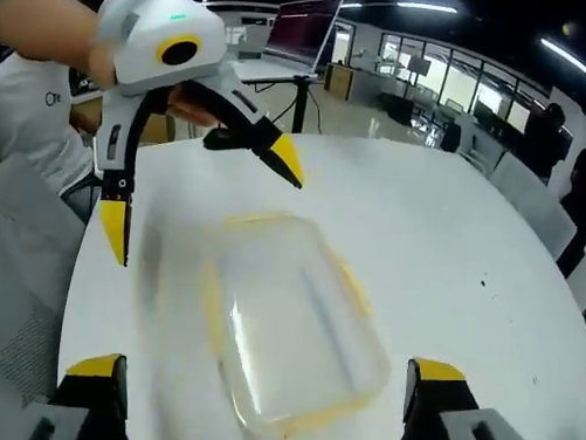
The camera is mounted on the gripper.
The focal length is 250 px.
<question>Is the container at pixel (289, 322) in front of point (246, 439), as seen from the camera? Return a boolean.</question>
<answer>False</answer>
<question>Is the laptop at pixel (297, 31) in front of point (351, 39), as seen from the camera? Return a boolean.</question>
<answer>True</answer>
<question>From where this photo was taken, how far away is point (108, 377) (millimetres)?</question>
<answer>58 millimetres.</answer>
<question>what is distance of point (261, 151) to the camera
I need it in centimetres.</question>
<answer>19.9 centimetres.</answer>
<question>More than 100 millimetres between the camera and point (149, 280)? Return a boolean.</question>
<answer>True</answer>
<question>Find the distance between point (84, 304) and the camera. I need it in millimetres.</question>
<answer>189 millimetres.</answer>
